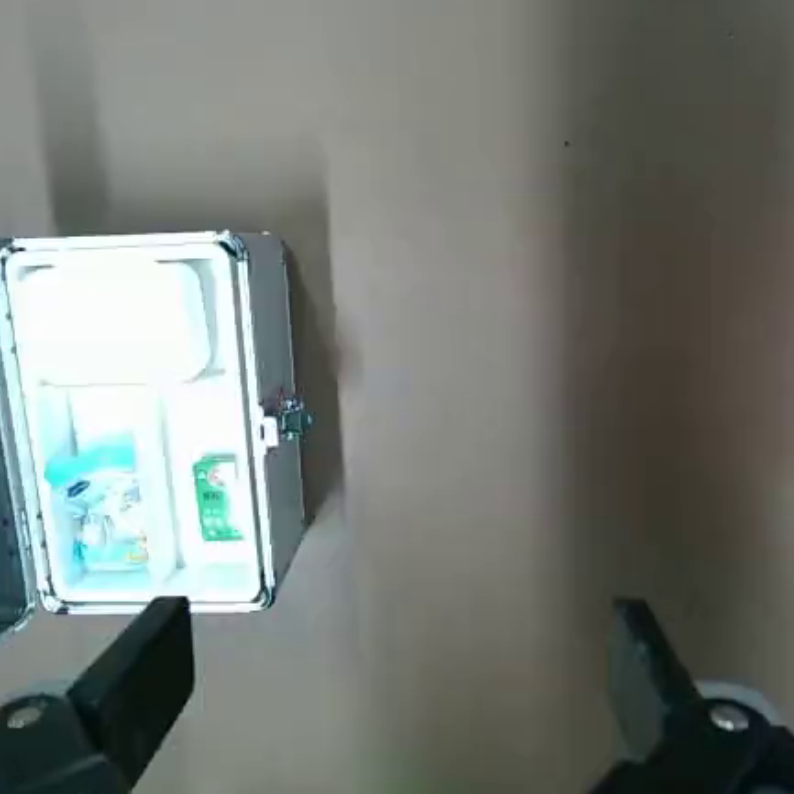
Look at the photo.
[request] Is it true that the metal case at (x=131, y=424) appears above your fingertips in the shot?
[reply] yes
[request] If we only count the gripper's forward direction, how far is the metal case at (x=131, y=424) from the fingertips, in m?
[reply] around 0.326m
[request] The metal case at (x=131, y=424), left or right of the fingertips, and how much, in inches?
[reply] left: 8.3in
